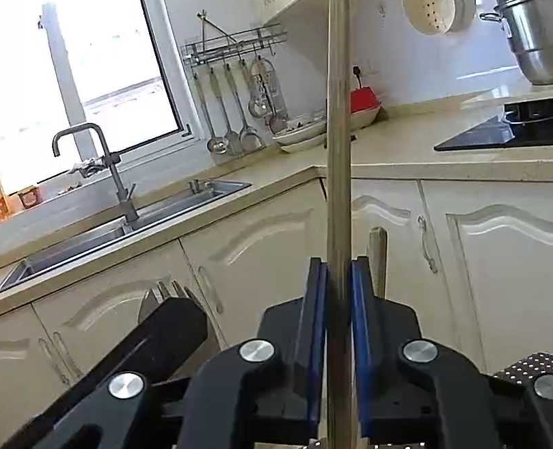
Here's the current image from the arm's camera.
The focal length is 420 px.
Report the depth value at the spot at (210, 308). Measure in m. Roughly 1.11 m
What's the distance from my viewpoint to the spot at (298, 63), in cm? Roughly 173 cm
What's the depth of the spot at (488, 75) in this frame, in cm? Roughly 116 cm
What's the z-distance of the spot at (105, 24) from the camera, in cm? Roughly 150 cm
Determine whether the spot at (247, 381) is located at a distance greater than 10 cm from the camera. No
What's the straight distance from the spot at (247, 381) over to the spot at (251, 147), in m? Roughly 1.64 m
